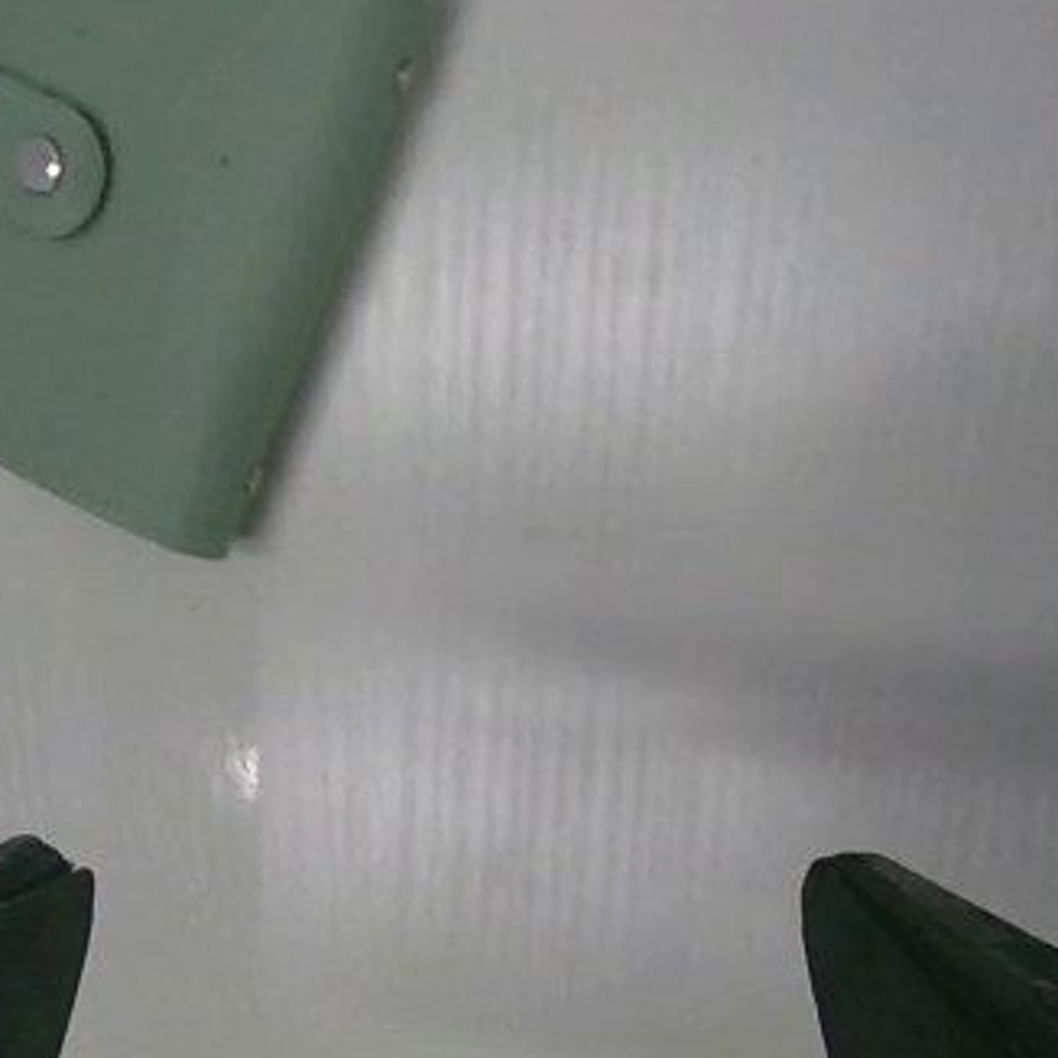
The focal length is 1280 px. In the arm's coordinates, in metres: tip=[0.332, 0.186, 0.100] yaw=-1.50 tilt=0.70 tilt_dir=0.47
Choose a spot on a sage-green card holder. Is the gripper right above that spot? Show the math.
Sage-green card holder: at (163, 115)
Where the gripper would land: (600, 703)
Offset right in the picture ≈ -0.074 m
Offset up in the picture ≈ 0.099 m
Picture right, in the arm's axes = (cos(yaw), sin(yaw)) = (cos(-1.50), sin(-1.50)) = (0.071, -0.997)
Picture up, in the arm's axes = (-sin(yaw), cos(yaw)) = (0.997, 0.071)
Move = offset right × picture right + offset up × picture up = -0.074 × (0.071, -0.997) + 0.099 × (0.997, 0.071) = (0.093, 0.081) m
Target = tip + move = (0.332, 0.186) + (0.093, 0.081) = (0.425, 0.267) m
Distance to move = √(0.093² + 0.081²) = 0.123 m
Lined up (within 0.02 m)? 0.123 ≥ 0.02, so no
